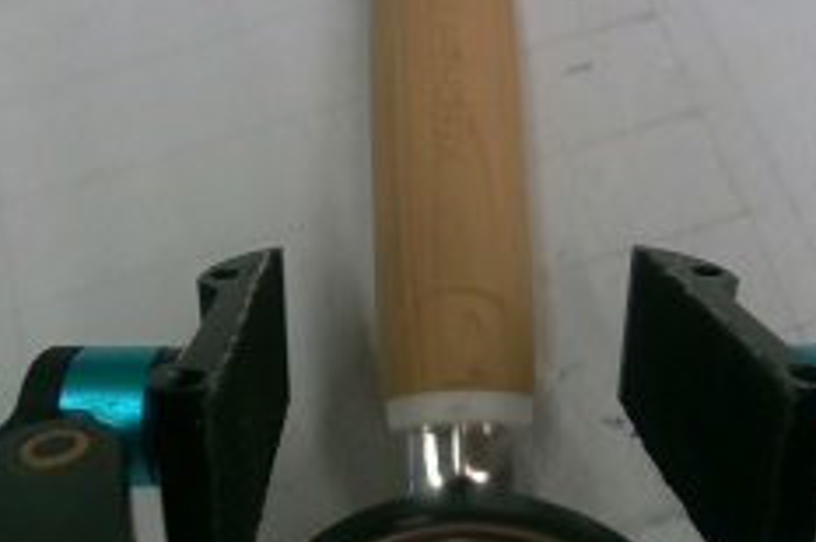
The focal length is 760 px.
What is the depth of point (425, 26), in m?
0.12
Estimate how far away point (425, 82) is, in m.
0.11
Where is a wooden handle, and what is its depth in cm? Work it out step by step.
Position in the image: (450, 159)
Opposite edges: (374, 130), (525, 125)
Span in pixels = √((525 - 374)² + (130 - 125)²) = 151 px
Real span ≈ 2.3 cm
Depth = focal length · real span / span in pixels = 760 · 2.3 / 151 = 11.6 cm
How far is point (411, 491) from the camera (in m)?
0.10
